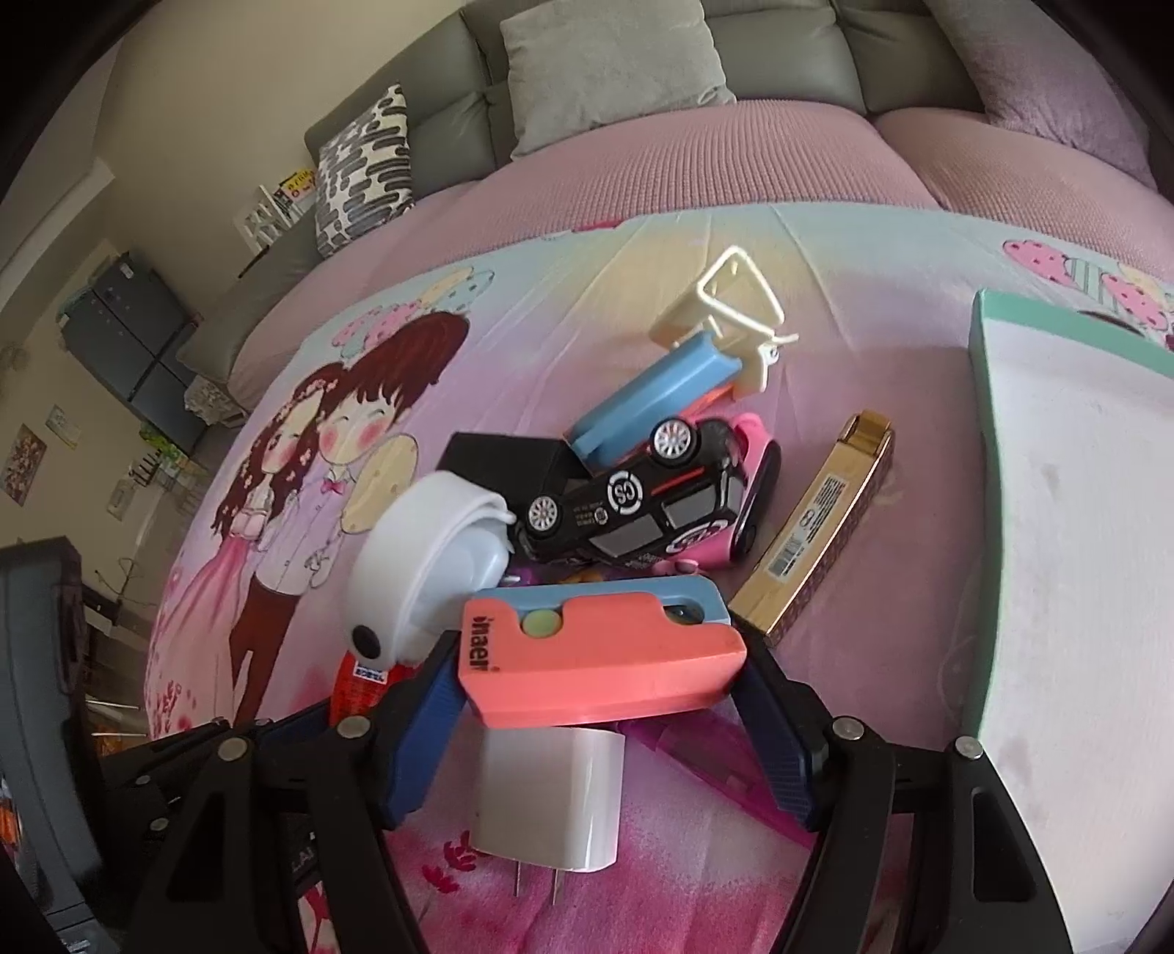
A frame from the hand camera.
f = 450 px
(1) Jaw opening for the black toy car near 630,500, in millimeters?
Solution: Around 30 mm.
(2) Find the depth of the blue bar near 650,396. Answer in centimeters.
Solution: Around 14.6 cm.
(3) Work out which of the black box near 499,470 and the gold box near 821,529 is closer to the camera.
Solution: The gold box.
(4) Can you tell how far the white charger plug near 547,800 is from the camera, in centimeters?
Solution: Around 10.3 cm.
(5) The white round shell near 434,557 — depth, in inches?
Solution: Around 4.0 in.
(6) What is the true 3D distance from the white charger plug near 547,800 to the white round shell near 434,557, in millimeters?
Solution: Around 71 mm.
